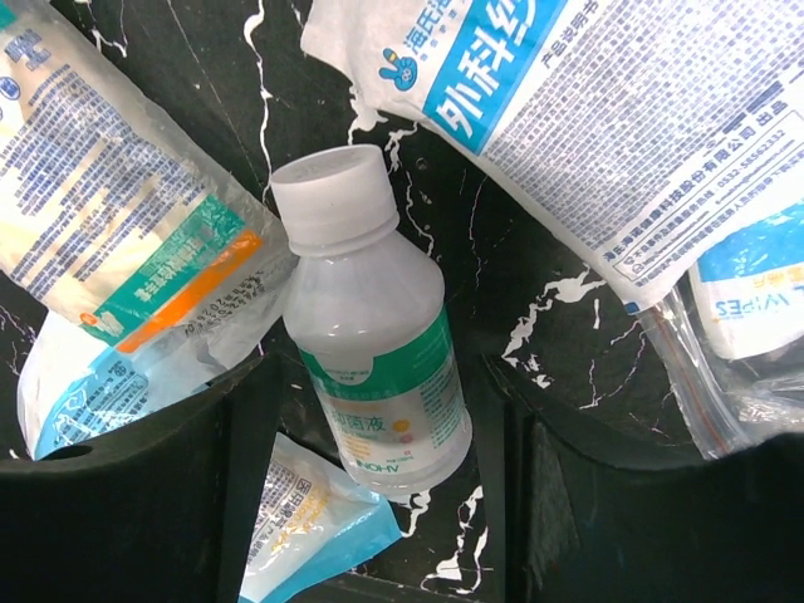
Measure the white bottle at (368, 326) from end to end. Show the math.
Real span ≈ 9.8 cm
Edges: (335, 148), (400, 493)
Span in pixels = √((400 - 335)² + (493 - 148)²) = 351 px
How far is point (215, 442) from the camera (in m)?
0.093
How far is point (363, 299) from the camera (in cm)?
12.0
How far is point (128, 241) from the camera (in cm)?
14.8
